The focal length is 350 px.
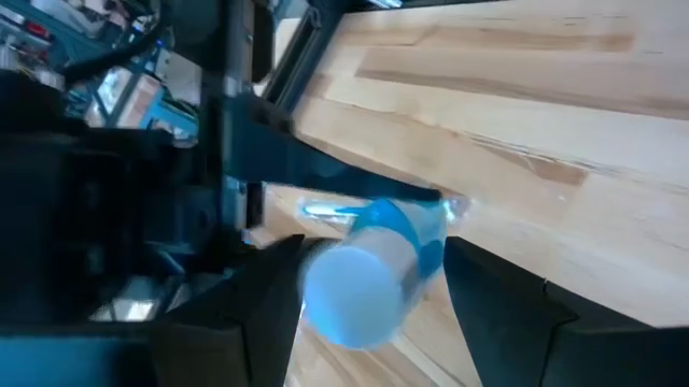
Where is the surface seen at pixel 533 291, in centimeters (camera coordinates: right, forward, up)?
(3.7, 7.0, -1.9)

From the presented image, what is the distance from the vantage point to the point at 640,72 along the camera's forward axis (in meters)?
0.227

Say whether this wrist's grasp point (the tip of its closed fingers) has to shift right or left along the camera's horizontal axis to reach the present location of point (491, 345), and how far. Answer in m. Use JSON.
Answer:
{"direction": "right", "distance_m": 0.023}

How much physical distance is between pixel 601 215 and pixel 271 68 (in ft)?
0.698

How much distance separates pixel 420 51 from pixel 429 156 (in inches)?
5.10

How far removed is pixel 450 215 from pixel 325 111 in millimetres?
234

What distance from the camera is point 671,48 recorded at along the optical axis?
219mm

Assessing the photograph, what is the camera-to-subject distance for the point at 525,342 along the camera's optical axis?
66mm

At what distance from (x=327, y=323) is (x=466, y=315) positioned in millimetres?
39

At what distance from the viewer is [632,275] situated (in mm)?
195

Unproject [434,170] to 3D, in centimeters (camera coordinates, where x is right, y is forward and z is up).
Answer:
(7.7, 30.8, 2.3)

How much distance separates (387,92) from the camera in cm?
38.1

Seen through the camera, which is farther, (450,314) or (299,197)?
(299,197)

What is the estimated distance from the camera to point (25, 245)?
7.8cm

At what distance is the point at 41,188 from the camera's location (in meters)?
0.079

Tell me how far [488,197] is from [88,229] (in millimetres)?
248

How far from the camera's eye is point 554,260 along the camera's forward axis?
22.3 cm

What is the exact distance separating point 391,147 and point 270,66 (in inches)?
7.86

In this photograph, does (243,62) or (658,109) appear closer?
(243,62)

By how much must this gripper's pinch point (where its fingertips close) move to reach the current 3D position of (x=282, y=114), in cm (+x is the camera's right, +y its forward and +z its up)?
(-3.7, 3.7, 5.4)

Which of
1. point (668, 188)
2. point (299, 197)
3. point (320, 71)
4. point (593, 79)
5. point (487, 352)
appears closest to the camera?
point (487, 352)

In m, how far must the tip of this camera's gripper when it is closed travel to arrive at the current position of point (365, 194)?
0.025

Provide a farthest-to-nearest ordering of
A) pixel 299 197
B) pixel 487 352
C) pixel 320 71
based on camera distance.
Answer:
pixel 320 71, pixel 299 197, pixel 487 352

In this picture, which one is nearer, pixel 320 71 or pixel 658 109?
pixel 658 109

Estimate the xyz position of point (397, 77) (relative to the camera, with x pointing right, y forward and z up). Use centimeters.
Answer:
(5.6, 37.9, 13.0)

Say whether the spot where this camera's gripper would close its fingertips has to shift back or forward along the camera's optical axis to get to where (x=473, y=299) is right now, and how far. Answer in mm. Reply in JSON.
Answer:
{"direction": "back", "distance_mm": 22}

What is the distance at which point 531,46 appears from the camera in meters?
0.286
